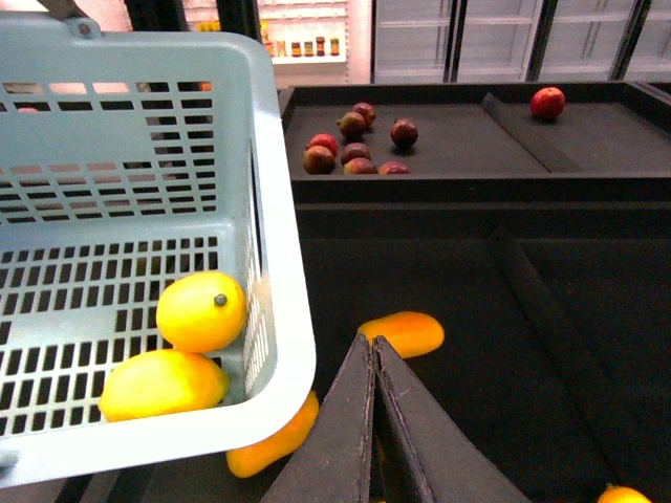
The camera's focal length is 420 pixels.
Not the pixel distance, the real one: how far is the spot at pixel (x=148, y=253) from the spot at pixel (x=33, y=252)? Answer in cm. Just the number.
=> 10.5
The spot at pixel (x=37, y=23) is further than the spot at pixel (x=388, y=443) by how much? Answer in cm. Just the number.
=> 18.8
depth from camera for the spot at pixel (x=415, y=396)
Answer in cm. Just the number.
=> 7.6
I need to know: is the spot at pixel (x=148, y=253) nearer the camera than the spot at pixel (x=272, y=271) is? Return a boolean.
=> false
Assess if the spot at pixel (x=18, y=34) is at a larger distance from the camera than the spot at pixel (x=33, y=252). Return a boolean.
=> false
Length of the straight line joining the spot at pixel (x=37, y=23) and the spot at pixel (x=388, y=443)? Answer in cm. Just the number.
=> 33.5
